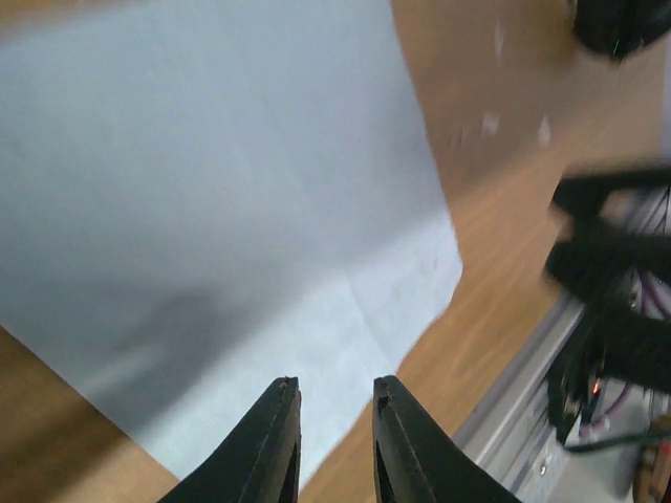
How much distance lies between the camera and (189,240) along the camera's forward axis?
0.098 metres

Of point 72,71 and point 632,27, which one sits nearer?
point 72,71

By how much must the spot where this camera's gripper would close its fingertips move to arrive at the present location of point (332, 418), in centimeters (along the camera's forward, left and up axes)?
(4.7, 0.1, -2.2)

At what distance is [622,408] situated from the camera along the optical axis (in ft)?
1.537

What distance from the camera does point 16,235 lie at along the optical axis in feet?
0.245

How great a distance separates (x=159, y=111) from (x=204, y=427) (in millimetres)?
79

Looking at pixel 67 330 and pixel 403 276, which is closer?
pixel 67 330

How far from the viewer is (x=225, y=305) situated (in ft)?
0.352

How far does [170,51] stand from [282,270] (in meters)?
0.061

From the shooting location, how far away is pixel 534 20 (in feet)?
0.682

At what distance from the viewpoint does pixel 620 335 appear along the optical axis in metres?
0.102

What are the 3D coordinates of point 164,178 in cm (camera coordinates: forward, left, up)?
(9.2, 3.8, 1.7)

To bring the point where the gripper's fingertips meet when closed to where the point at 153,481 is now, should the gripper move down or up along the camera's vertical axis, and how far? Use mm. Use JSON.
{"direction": "down", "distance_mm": 21}

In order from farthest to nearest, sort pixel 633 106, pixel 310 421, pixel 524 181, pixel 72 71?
pixel 633 106, pixel 524 181, pixel 310 421, pixel 72 71

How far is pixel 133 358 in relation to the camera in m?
0.093

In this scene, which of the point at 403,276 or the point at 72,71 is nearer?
the point at 72,71

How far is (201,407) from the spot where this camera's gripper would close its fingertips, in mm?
37

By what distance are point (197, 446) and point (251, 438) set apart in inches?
2.08

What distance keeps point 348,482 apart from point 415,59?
0.158 meters

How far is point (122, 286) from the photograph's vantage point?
3.49 inches

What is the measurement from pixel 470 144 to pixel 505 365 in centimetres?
13.7

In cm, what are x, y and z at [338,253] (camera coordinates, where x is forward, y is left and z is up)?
(13.3, -0.1, 0.1)

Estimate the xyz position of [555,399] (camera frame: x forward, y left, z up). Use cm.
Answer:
(30.2, -16.4, -10.7)

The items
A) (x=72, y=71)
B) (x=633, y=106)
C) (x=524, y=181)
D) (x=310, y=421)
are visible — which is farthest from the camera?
(x=633, y=106)

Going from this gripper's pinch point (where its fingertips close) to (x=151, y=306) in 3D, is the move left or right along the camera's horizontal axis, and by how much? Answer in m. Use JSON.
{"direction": "left", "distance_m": 0.043}

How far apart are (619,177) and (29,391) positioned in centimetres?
16.9

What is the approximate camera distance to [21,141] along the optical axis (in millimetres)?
74
